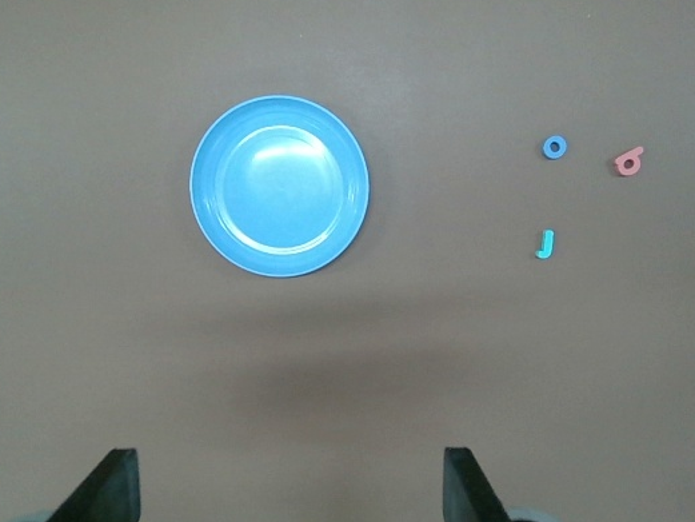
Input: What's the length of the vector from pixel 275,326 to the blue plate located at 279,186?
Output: My estimate is 164 millimeters.
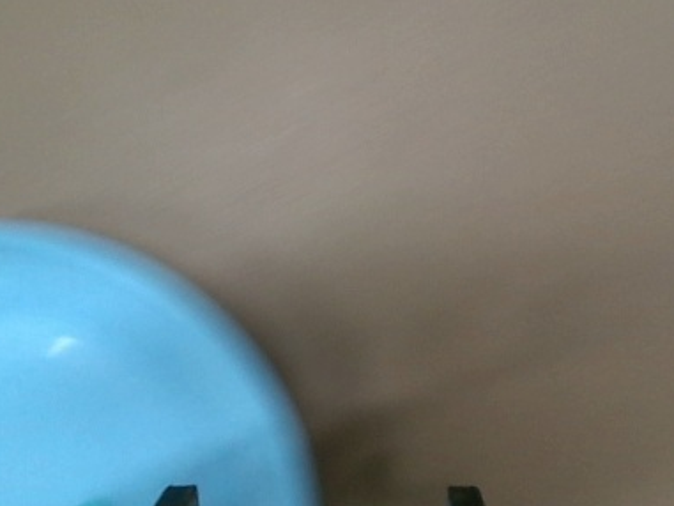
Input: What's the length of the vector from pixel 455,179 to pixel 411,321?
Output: My estimate is 52 millimeters.
